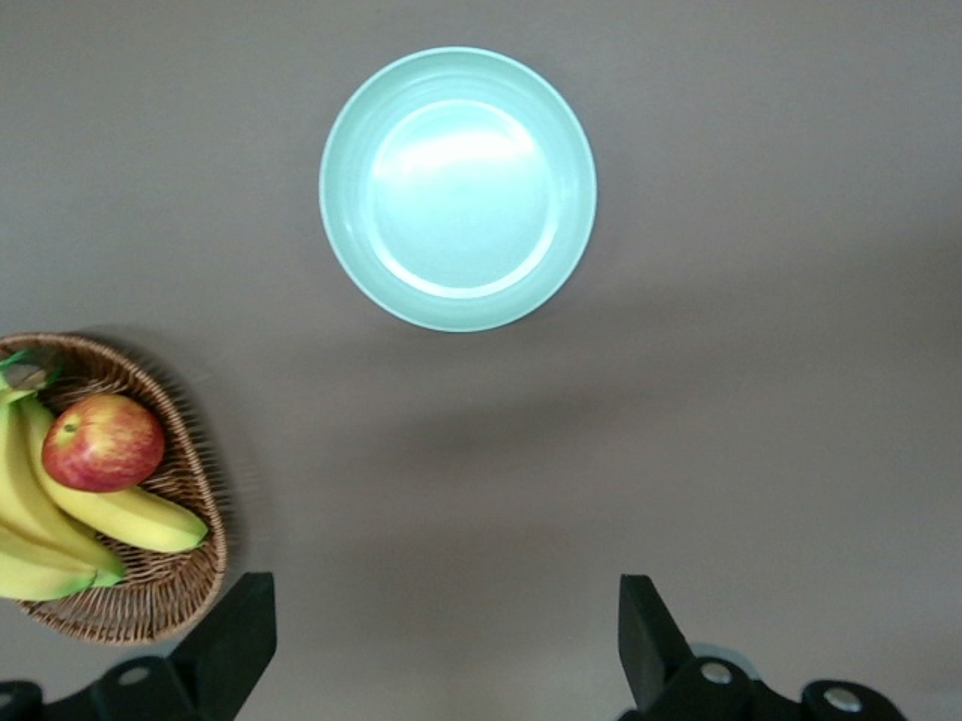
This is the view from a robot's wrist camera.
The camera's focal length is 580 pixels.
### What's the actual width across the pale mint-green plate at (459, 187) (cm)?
I'd estimate 19.9 centimeters.

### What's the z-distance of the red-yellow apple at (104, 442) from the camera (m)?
Approximately 0.416 meters.

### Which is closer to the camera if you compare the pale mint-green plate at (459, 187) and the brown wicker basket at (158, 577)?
The pale mint-green plate.

